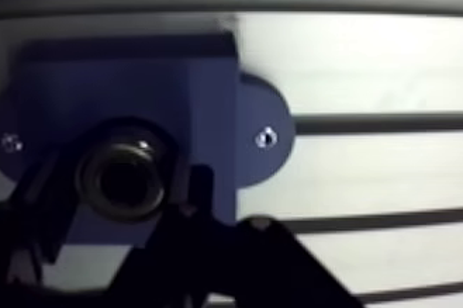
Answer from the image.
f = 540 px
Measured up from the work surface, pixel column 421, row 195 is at 0 cm.
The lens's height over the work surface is 18 cm.
